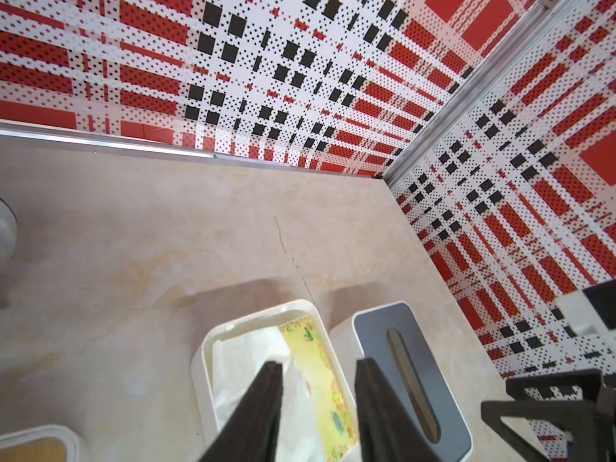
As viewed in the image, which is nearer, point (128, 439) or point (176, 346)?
point (128, 439)

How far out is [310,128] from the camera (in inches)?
19.99

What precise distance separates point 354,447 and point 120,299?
0.857 ft

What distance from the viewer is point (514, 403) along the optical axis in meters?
0.212

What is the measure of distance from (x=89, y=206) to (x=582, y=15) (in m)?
0.790

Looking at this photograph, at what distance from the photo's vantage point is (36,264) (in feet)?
0.815

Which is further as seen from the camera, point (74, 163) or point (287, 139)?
point (287, 139)

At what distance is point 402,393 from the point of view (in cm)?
29.6

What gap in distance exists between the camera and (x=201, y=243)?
1.112 feet

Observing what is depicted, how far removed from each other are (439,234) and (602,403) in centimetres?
48.4

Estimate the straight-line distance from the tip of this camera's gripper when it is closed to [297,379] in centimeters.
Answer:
16.4

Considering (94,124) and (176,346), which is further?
(94,124)

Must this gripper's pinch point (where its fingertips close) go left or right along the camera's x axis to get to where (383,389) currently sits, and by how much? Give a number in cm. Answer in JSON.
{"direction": "right", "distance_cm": 1.9}

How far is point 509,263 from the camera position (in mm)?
523

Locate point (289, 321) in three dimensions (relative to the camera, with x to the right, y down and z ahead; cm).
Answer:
(-1.9, 9.2, 28.5)

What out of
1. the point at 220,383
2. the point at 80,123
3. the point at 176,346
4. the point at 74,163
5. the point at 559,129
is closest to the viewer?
the point at 220,383

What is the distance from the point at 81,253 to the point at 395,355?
361 mm

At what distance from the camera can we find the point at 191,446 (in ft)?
0.759

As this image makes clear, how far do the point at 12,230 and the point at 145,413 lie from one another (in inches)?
6.72

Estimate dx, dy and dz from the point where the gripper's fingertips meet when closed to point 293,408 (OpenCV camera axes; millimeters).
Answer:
(-15, 89, 124)

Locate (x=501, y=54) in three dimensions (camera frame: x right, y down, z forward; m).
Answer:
(0.378, -0.323, 0.490)

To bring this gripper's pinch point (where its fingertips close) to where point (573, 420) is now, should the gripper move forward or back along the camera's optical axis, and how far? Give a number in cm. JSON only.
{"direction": "forward", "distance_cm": 7.9}

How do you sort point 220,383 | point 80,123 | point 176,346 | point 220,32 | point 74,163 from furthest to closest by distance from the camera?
point 80,123 → point 220,32 → point 74,163 → point 176,346 → point 220,383

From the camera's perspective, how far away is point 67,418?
0.681ft

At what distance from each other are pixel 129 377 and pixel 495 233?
0.647 meters

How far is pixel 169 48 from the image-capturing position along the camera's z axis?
33.2cm

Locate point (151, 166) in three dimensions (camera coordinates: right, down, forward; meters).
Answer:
(-0.213, -0.083, 0.363)
